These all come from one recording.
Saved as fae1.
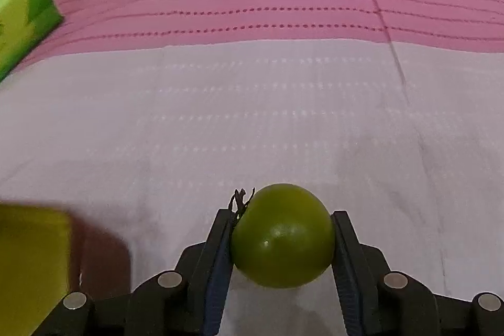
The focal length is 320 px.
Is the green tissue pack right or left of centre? left
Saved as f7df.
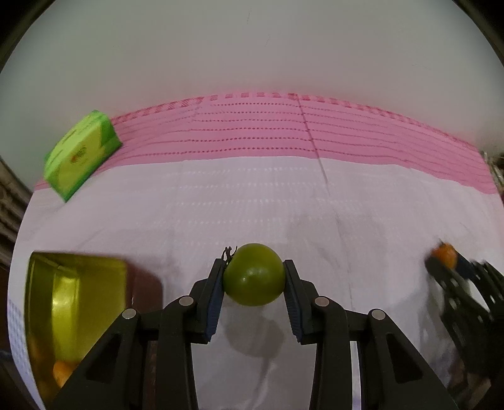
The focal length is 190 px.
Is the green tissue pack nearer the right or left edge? left
